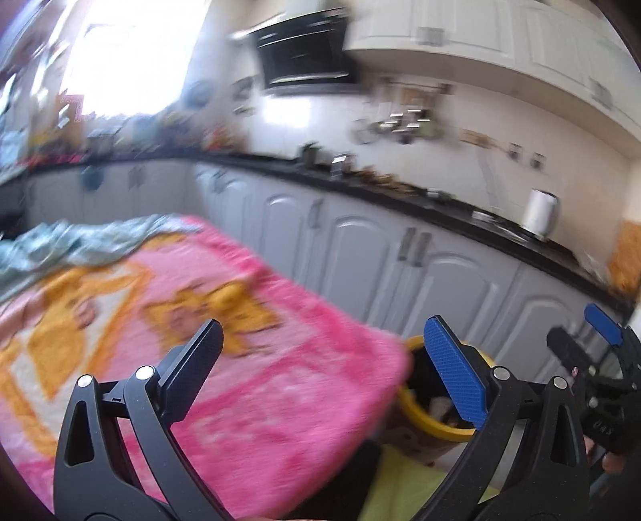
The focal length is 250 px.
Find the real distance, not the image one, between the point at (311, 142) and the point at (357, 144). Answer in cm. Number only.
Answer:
29.9
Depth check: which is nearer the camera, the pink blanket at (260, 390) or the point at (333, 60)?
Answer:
pink blanket at (260, 390)
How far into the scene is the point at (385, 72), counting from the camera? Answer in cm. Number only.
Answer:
118.4
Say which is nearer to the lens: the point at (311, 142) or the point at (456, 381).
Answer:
point at (456, 381)
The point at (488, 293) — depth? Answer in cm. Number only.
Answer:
68.7
